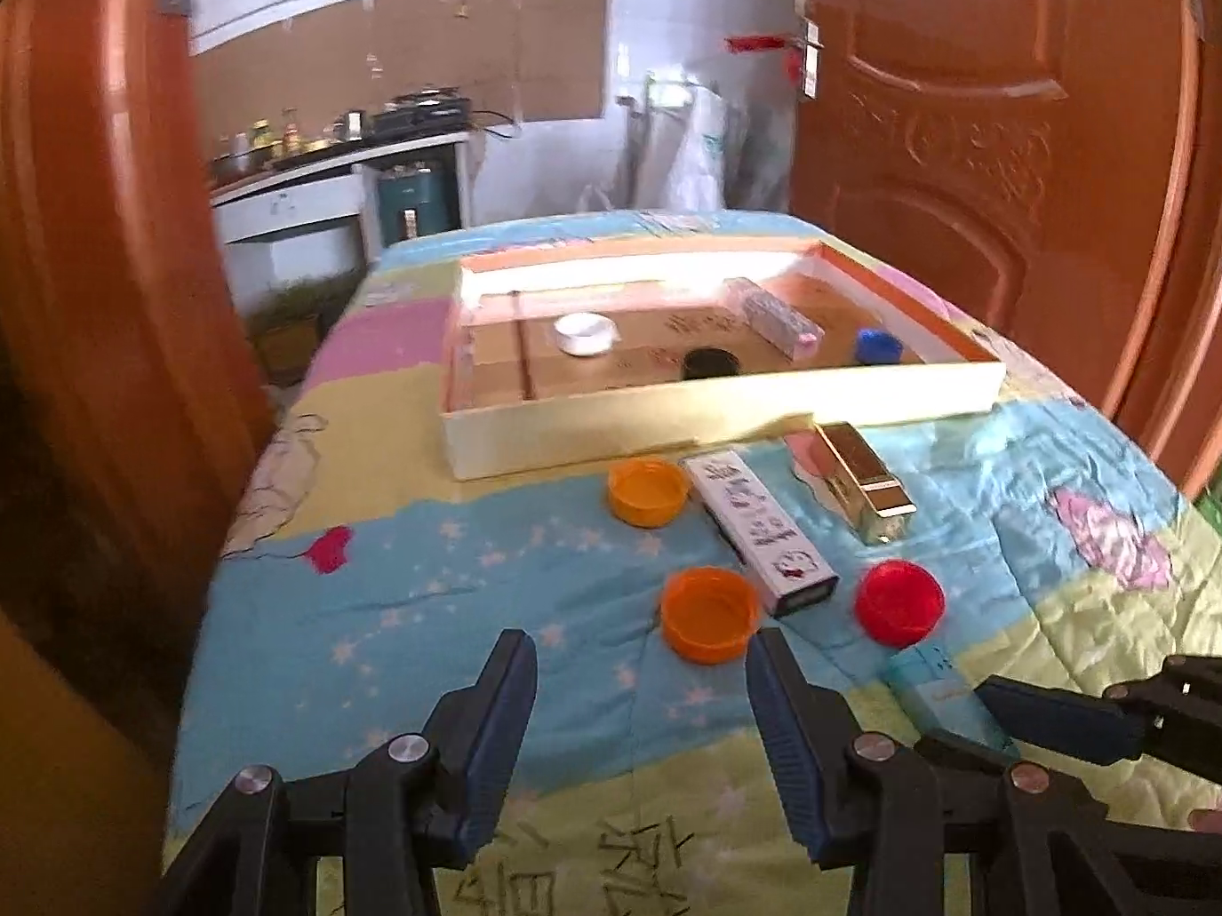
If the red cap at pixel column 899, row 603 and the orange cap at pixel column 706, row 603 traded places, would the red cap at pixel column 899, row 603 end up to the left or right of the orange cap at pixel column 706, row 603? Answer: left
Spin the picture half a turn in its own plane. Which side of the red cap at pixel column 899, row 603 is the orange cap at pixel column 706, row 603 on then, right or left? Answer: right
